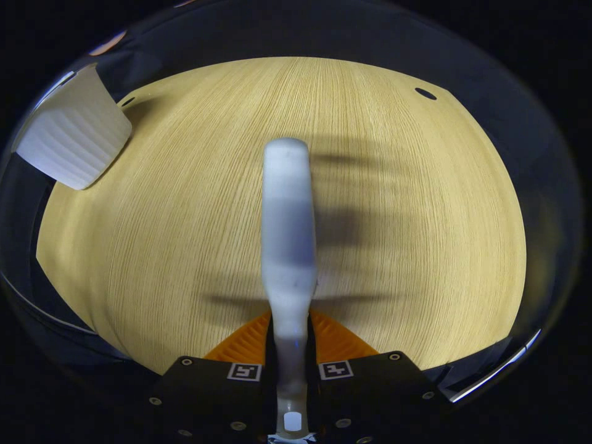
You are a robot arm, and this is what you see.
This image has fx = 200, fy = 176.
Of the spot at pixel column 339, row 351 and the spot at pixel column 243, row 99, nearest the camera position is the spot at pixel column 339, row 351.
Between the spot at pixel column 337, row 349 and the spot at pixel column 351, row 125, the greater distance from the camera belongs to the spot at pixel column 351, row 125.
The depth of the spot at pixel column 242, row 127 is 0.233 m.
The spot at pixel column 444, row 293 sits 0.159 m from the camera.
